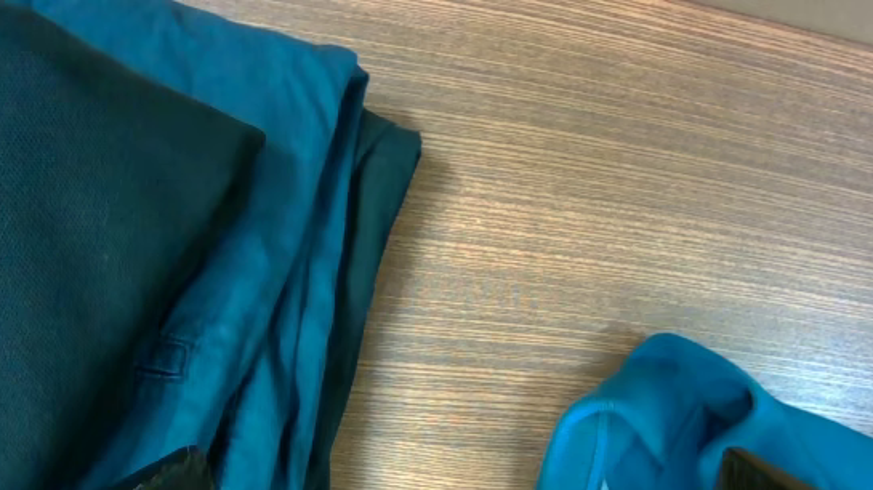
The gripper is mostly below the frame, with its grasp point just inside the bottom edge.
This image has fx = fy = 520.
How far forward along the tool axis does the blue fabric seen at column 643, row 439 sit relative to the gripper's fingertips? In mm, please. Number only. 125
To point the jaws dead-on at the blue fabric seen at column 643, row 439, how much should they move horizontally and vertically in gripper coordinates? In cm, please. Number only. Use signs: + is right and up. [8.7, -10.5]
